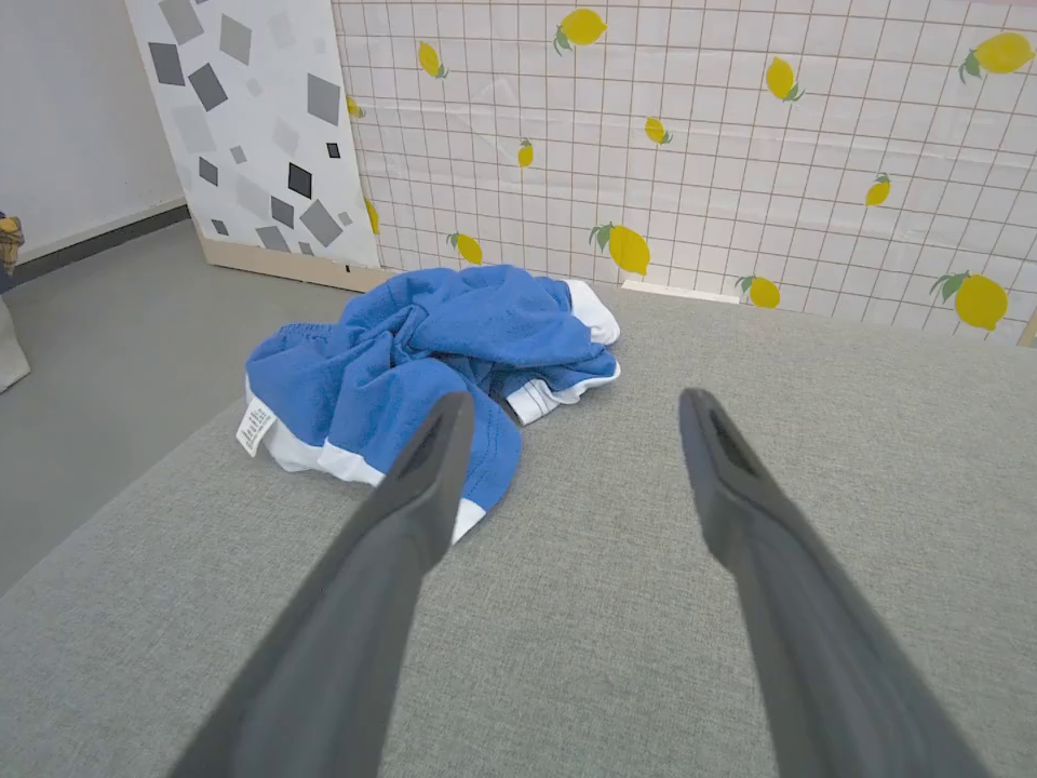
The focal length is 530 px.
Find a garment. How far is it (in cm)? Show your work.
Position in the image: (483, 331)
Edges: (330, 473), (524, 271)
Size in pixels = √((524 - 330)² + (473 - 271)²) = 280 px
Physical size ≈ 16.0 cm
Distance = focal length · physical size / size in pixels = 530 · 16.0 / 280 = 30.3 cm
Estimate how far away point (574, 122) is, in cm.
88.6
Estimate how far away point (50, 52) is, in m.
1.231
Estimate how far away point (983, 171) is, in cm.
74.0
